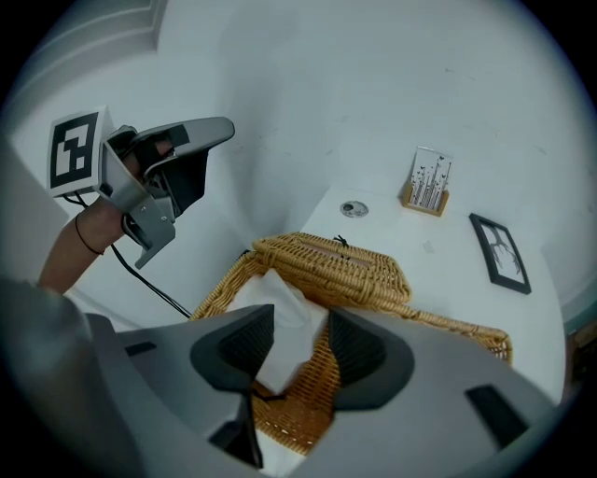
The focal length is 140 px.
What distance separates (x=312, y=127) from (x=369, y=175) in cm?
18.8

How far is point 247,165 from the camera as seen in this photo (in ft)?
1.55

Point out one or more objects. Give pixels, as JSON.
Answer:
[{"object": "tissues", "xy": [277, 314]}]

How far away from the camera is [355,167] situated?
32.2 centimetres

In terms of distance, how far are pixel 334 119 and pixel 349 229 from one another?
9.98 inches

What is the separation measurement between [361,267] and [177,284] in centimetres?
93.0

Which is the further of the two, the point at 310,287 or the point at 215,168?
the point at 215,168

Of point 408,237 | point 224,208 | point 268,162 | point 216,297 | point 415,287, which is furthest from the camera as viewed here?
point 224,208

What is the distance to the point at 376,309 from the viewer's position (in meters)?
0.10

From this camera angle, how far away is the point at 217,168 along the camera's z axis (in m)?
0.55

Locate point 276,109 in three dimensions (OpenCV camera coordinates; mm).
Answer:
(-61, -336, 292)

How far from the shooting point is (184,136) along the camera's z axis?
0.09 m

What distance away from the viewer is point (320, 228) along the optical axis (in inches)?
11.20

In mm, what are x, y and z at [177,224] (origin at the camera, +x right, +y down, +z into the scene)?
(-592, -63, 555)

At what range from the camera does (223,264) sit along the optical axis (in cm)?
93.6

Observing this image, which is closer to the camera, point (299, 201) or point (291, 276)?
point (291, 276)

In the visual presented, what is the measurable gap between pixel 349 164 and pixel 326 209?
135mm

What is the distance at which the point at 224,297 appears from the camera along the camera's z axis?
0.13m
